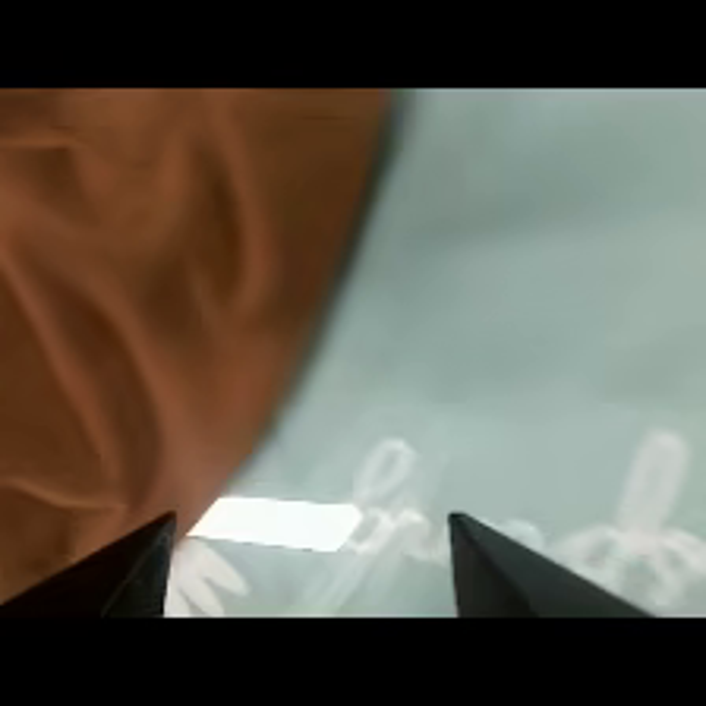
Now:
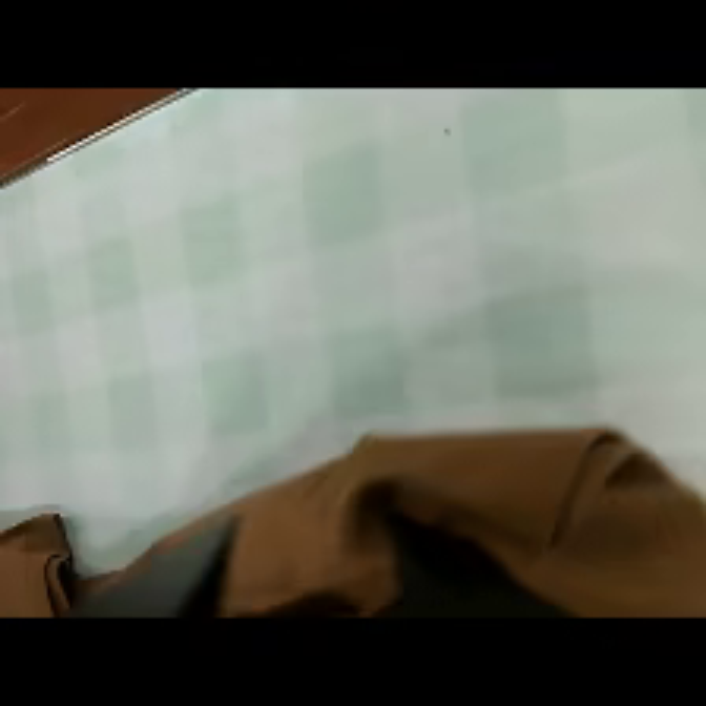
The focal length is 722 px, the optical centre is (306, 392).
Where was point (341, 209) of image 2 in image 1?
out of view
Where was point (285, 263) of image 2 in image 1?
out of view
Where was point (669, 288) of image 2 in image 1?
out of view
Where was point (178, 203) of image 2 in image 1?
out of view
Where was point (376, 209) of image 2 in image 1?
out of view
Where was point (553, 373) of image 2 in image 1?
out of view
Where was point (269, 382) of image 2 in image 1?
out of view
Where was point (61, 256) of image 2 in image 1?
out of view
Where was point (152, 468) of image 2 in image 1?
out of view
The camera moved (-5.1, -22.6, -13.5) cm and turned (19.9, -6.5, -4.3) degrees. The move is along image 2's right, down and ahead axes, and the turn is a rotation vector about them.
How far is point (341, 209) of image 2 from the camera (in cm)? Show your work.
Same point in image 1: out of view, so can't triangulate
Depth by eye ≈ 32.3 cm
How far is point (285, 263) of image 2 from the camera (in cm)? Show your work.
Same point in image 1: out of view, so can't triangulate
Depth by eye ≈ 34.4 cm
